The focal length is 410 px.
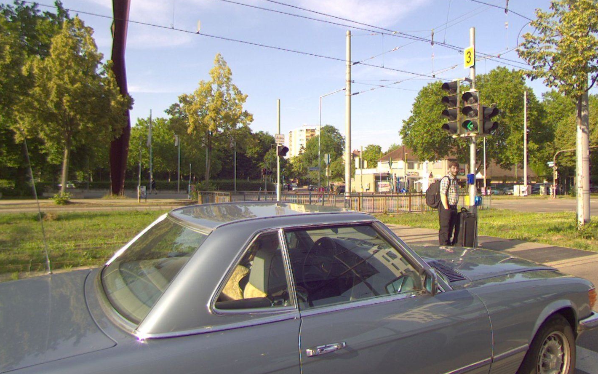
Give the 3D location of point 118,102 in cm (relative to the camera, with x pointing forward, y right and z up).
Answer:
(2641, -1151, 520)

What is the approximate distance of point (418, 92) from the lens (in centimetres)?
5394

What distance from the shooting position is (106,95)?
2624 cm

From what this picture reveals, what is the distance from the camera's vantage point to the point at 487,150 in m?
55.6

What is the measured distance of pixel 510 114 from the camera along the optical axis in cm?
5209

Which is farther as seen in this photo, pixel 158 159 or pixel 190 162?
pixel 190 162

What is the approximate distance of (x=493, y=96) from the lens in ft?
169

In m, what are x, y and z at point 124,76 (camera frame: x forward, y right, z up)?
(36.36, -15.41, 9.33)

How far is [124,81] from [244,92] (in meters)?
12.3

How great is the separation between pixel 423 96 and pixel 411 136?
5.30 meters

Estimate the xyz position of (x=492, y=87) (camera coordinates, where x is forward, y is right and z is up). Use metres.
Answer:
(52.16, 24.64, 12.10)

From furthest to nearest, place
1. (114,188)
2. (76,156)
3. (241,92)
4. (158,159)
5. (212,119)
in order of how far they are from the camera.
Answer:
1. (158,159)
2. (76,156)
3. (114,188)
4. (241,92)
5. (212,119)

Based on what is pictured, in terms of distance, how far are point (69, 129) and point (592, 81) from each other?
29229 mm

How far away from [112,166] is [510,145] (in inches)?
1777

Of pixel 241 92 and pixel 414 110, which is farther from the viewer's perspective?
pixel 414 110

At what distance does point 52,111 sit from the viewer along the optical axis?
27.1 metres

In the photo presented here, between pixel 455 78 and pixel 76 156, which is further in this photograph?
pixel 76 156

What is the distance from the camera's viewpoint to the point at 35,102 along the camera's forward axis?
78.1 ft

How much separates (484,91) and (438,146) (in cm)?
1053

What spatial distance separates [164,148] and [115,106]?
3545 centimetres

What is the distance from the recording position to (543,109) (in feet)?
190

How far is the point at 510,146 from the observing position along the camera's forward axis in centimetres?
5099

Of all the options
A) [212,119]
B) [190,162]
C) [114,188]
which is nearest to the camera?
[212,119]
